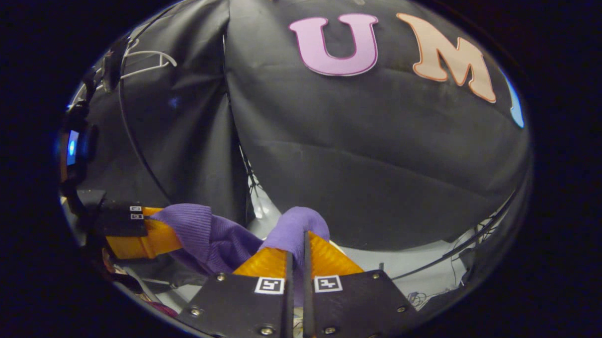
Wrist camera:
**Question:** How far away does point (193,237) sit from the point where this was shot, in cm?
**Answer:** 11

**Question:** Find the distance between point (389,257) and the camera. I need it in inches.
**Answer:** 28

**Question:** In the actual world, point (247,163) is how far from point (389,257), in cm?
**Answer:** 104

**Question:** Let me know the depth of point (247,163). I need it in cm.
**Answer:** 75

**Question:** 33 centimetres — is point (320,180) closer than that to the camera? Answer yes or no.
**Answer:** No.

